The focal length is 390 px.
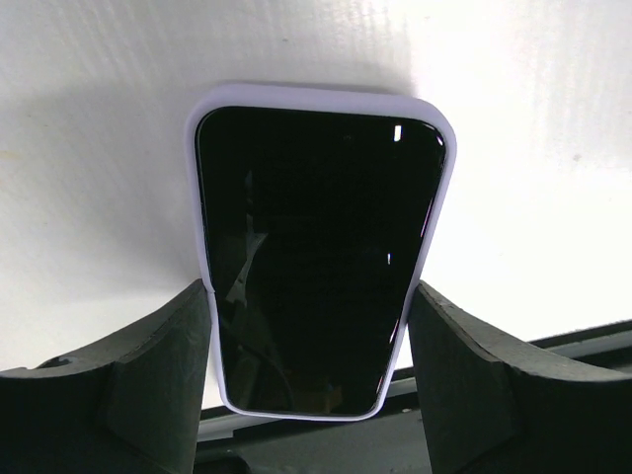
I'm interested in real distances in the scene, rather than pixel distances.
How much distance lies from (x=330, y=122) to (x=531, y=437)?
7.9 cm

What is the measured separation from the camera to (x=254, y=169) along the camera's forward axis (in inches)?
4.17

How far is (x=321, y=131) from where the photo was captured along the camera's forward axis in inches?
3.96

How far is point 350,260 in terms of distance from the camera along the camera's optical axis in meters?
0.13

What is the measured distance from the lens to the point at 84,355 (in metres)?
0.08

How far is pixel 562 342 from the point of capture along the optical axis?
200mm

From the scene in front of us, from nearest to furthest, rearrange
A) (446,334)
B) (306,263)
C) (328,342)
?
(446,334), (306,263), (328,342)

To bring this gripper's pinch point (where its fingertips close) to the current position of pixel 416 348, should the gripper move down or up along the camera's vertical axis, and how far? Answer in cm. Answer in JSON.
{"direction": "down", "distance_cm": 1.9}

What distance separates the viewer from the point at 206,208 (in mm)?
113

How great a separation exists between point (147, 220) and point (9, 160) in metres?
0.04

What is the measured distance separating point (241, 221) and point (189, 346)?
39 mm

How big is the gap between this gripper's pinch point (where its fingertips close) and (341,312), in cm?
1.6

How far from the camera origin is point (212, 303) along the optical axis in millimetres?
134

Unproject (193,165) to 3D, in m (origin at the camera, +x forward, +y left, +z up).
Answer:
(0.105, 0.034, 0.021)

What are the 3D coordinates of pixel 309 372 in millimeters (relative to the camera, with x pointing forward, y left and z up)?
(162, 4, -54)

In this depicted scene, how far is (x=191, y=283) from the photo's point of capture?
136 mm

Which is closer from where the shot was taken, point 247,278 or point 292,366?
point 247,278

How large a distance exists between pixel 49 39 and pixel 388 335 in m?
0.14

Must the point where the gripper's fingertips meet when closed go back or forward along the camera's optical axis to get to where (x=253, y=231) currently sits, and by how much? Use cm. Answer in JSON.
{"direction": "back", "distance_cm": 3.1}

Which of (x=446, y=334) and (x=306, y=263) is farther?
(x=306, y=263)

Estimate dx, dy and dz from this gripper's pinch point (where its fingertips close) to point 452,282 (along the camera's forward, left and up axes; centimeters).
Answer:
(1.4, -5.9, 0.0)

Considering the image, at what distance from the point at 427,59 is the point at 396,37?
1.1 centimetres

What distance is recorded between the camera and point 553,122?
0.12 metres

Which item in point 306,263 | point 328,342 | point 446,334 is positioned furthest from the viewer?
point 328,342

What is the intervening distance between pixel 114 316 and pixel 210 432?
10.2 centimetres

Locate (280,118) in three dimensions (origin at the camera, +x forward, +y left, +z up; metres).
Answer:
(0.098, 0.009, 0.032)

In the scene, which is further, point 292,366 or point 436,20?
point 292,366
